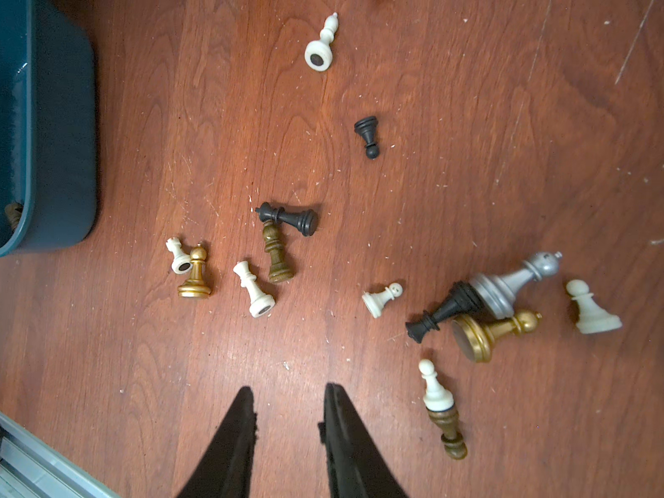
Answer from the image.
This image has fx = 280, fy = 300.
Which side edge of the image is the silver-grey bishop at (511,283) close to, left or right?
right

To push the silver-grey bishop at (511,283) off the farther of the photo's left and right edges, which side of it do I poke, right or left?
right

